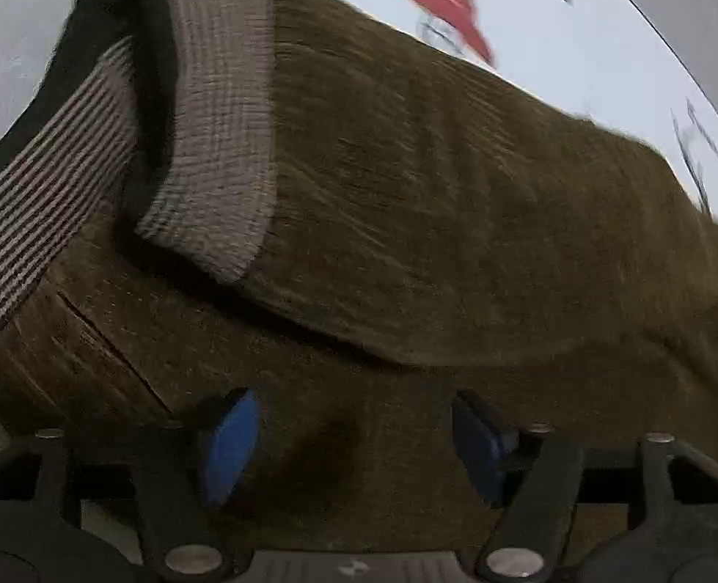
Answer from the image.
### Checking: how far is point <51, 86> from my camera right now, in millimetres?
Roughly 127mm

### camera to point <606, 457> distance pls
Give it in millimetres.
Roughly 91mm

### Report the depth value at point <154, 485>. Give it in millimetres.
Roughly 79mm

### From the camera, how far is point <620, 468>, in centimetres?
Roughly 8.7cm

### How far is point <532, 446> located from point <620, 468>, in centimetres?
Roughly 1.9cm

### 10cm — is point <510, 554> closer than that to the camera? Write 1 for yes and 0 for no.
1

